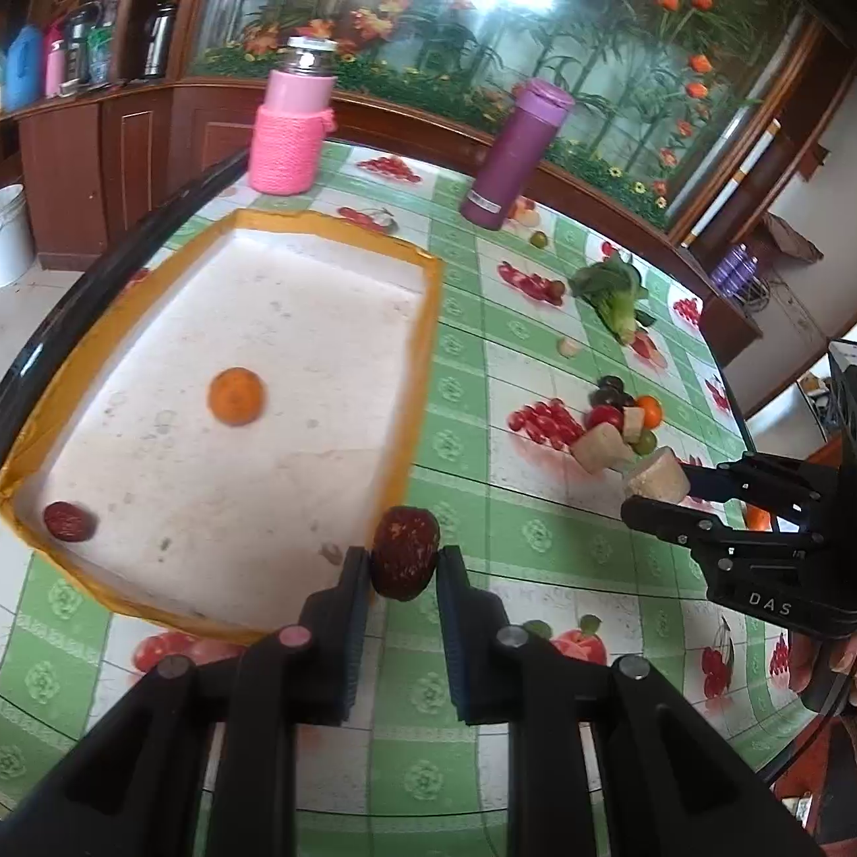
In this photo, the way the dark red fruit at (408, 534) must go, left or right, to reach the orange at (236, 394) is left.
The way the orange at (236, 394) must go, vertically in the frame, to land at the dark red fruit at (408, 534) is down.
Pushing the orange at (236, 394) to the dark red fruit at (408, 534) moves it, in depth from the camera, closer
